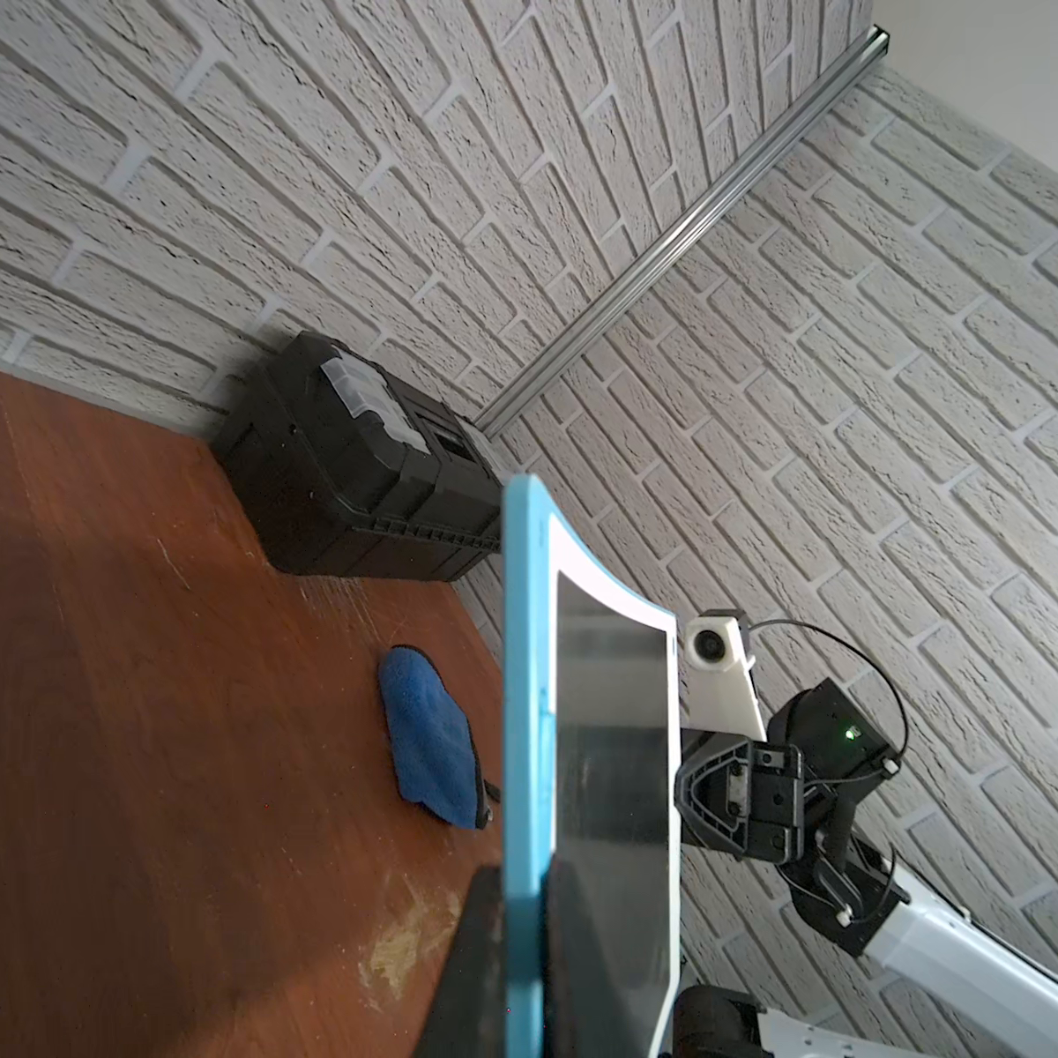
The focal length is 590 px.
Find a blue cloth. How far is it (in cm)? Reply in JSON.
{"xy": [428, 733], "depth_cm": 56.7}
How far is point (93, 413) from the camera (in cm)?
53.8
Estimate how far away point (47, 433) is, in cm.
48.5
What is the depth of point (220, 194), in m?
0.517
